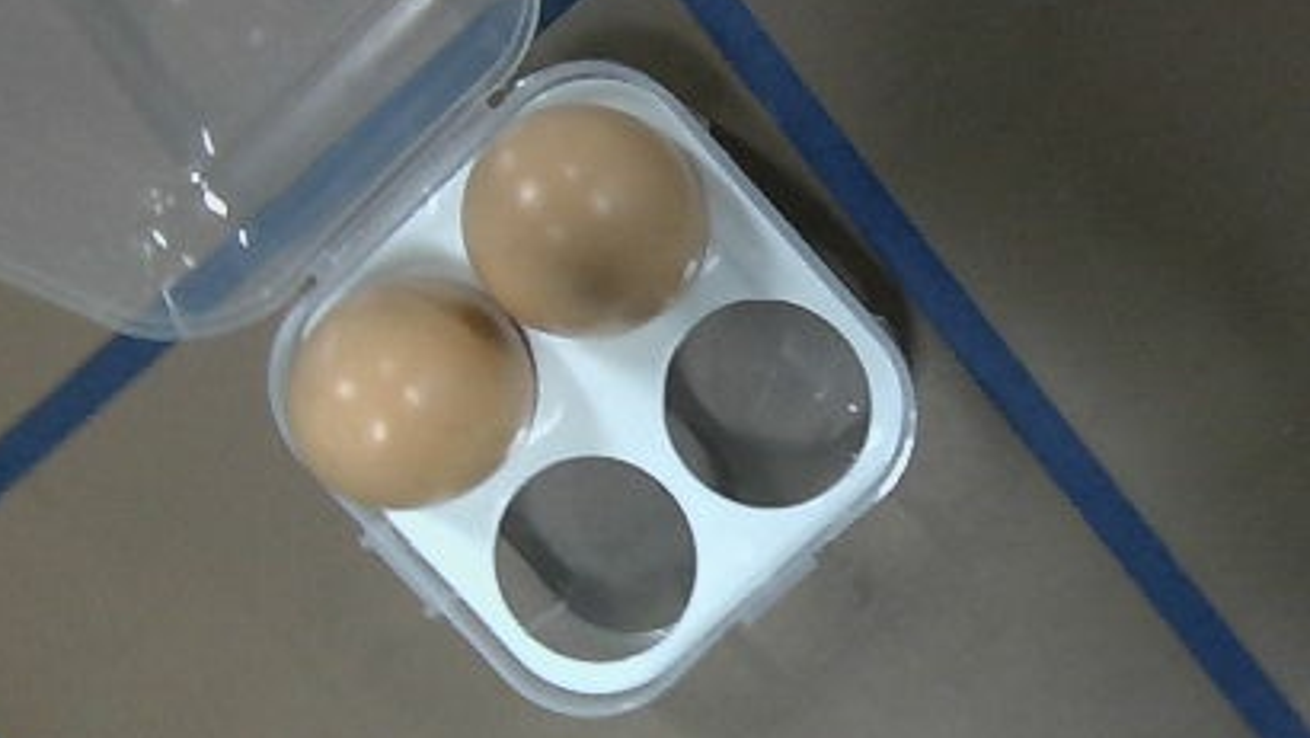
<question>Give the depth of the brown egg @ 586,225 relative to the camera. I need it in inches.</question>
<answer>10</answer>
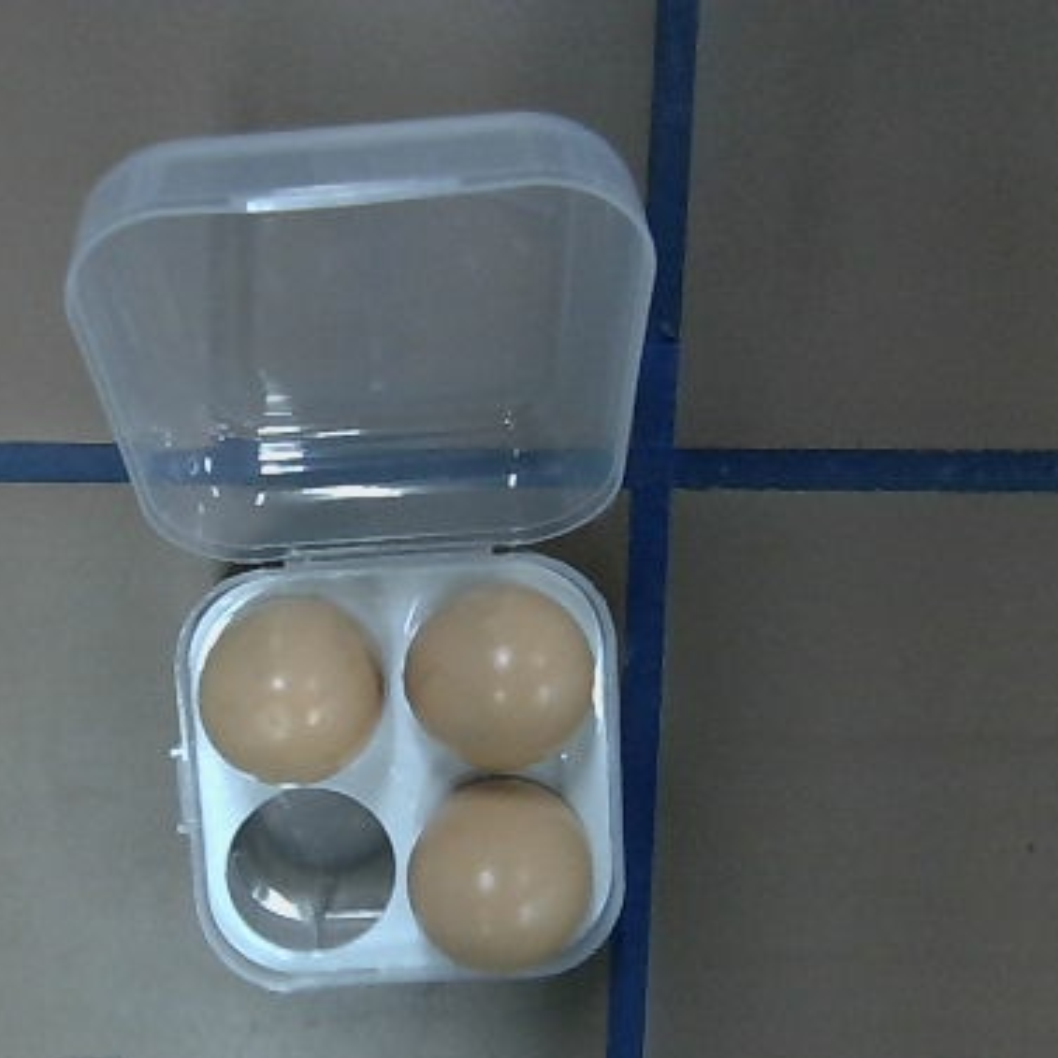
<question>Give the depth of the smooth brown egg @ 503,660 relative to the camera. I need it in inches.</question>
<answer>11</answer>
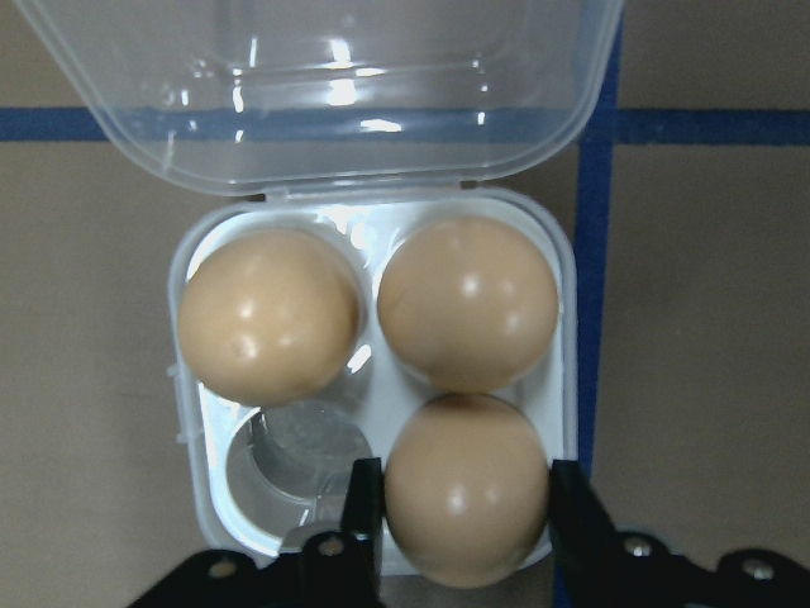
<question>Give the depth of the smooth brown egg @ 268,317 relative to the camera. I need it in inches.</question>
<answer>5</answer>
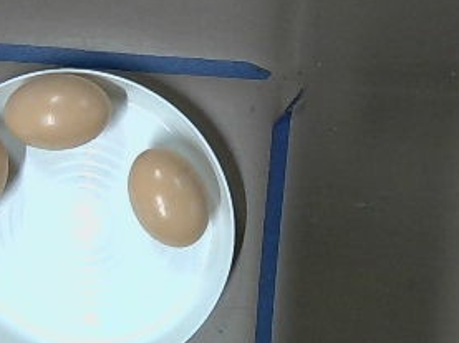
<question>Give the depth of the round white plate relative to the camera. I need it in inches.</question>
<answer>18</answer>
